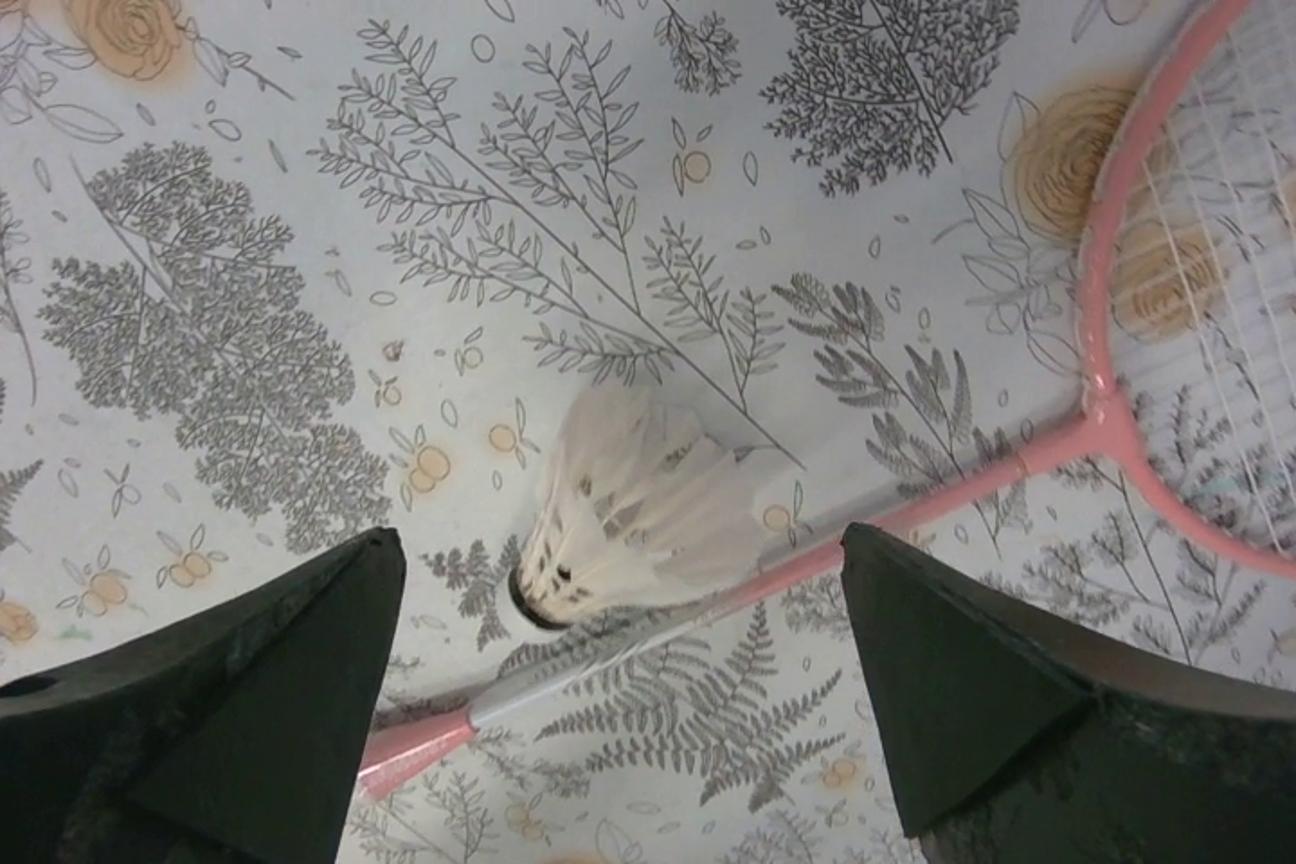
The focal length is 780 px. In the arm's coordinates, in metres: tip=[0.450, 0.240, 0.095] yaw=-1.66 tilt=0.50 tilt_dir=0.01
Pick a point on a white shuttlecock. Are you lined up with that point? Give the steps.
White shuttlecock: at (620, 468)
Spot straight below the gripper: (640, 394)
Gap right in the image ≈ -0.005 m
Gap up in the image ≈ -0.020 m
Image right, in the arm's axes = (cos(yaw), sin(yaw)) = (cos(-1.66), sin(-1.66)) = (-0.089, -0.996)
Image up, in the arm's axes = (-sin(yaw), cos(yaw)) = (0.996, -0.089)
Move = gap right × image right + gap up × image up = -0.005 × (-0.089, -0.996) + (-0.020) × (0.996, -0.089) = (-0.019, 0.007) m
Goal = tip + move = (0.450, 0.240) + (-0.019, 0.007) = (0.431, 0.247) m
Distance to move = √((-0.019)² + 0.007²) = 0.02025 m
Lined up (within 0.02 m)? 0.02025 ≥ 0.02, so no
